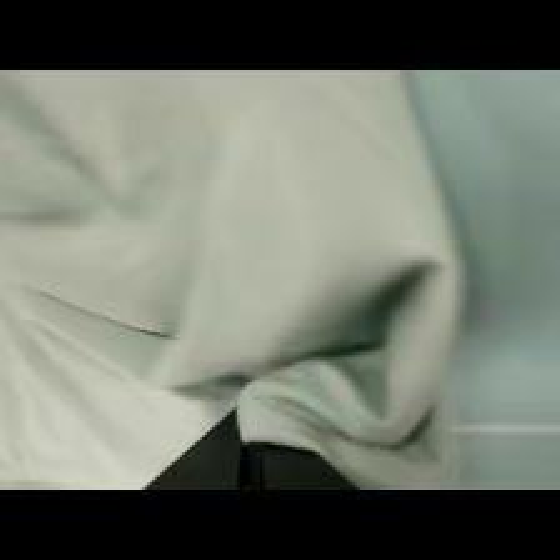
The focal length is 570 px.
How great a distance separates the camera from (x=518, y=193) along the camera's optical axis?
130 millimetres

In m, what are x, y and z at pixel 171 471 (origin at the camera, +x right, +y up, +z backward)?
(-0.018, -0.039, -0.141)

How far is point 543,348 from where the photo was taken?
14.6 centimetres

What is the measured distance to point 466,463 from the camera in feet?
0.582

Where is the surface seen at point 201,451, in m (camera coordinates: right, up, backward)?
(-0.011, -0.038, -0.154)

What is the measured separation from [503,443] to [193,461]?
9.0 cm

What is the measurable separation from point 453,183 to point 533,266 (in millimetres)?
27

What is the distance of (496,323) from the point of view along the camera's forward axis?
0.150 meters

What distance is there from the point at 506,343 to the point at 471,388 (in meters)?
0.019

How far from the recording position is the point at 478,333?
0.505 feet

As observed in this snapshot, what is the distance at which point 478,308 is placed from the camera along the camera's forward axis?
0.150 meters

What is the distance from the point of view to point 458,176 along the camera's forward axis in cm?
13.5

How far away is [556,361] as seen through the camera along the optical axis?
14.6cm

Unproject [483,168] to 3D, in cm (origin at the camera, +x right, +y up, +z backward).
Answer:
(5.5, 3.3, -13.1)

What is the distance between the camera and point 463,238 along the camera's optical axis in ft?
0.466

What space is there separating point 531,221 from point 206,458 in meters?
0.097

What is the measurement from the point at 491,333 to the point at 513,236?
0.029 metres
